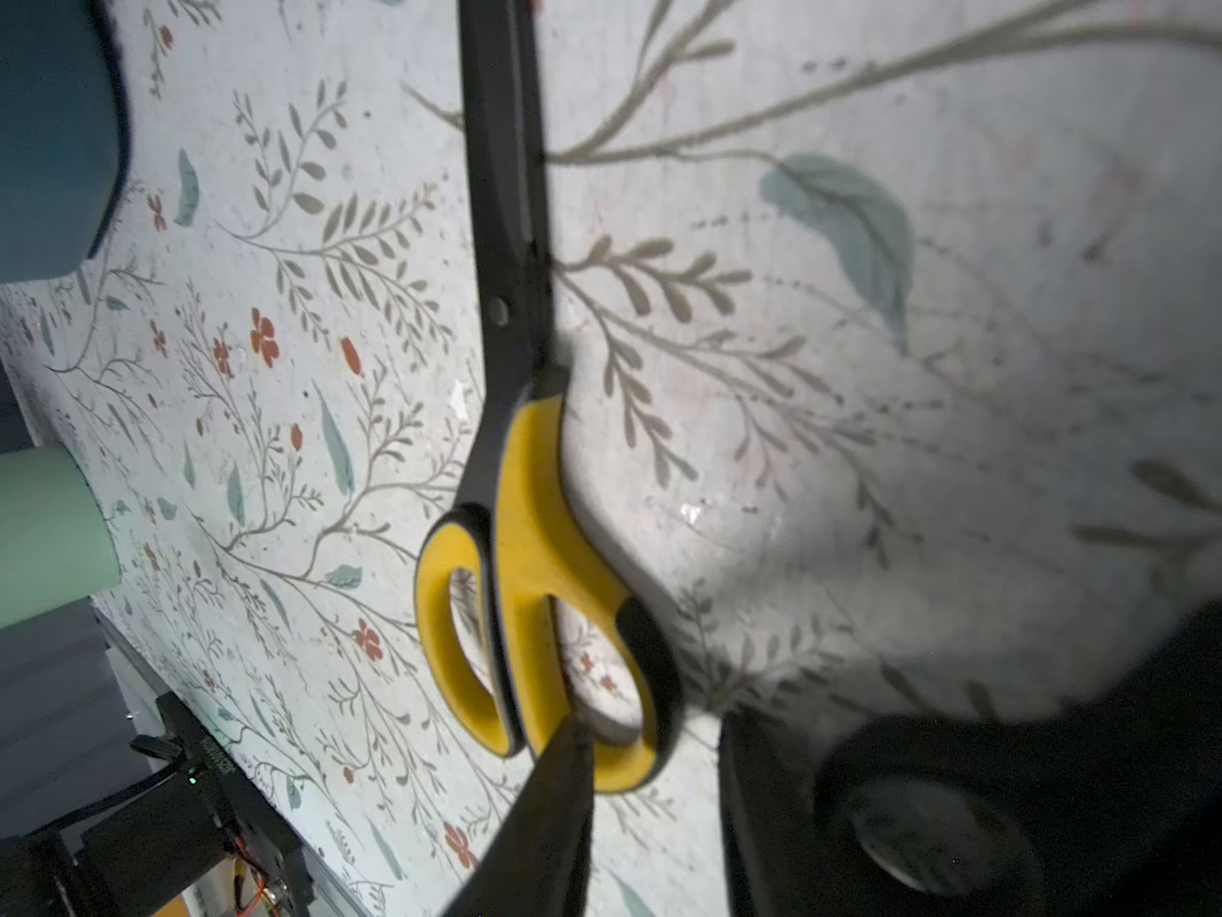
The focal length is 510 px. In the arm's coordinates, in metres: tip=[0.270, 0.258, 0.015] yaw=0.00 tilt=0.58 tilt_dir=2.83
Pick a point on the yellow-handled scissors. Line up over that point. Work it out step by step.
Yellow-handled scissors: pixel (509, 533)
Where the gripper would land: (675, 728)
Error right in the image: about -0.034 m
Error up in the image: about 0.032 m
Image right, in the arm's axes = (cos(yaw), sin(yaw)) = (cos(0.00), sin(0.00)) = (1.000, 0.000)
Image up, in the arm's axes = (-sin(yaw), cos(yaw)) = (0.000, 1.000)
Move = error right * image right + error up * image up = -0.034 * (1.000, 0.000) + 0.032 * (0.000, 1.000) = (-0.034, 0.032) m
New position = tip + move = (0.270, 0.258) + (-0.034, 0.032) = (0.236, 0.290) m
Distance to move = sqrt((-0.034)^2 + 0.032^2) = 0.047 m
Lined up before the move (within 0.02 m)? 0.047 >= 0.02, so no
